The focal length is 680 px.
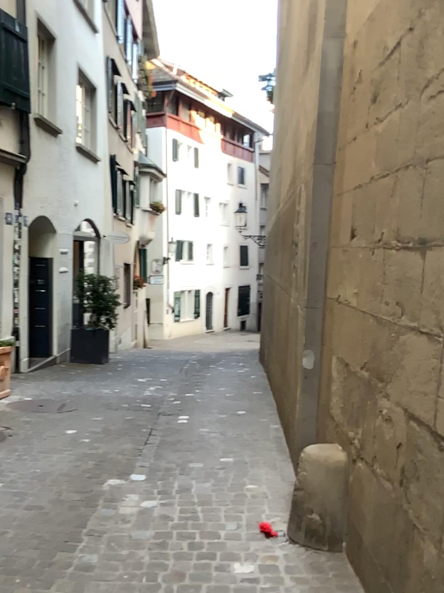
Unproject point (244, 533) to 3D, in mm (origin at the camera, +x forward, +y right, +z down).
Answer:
(3486, 116, 1206)

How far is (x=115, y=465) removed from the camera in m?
4.64

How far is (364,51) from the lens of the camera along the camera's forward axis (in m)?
3.60

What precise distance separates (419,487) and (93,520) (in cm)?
193

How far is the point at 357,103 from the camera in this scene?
146 inches

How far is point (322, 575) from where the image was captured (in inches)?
119

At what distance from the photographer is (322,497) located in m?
3.41

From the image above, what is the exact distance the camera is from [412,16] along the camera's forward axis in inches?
106

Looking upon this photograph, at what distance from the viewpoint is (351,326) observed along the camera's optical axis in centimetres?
355

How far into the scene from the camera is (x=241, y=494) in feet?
13.5

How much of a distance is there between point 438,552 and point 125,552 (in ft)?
5.31

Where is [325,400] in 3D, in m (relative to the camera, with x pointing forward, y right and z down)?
(4.13, 0.62, 0.62)

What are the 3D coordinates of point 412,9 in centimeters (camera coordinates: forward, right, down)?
(270, 74, -111)

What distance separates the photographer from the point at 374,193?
316 cm
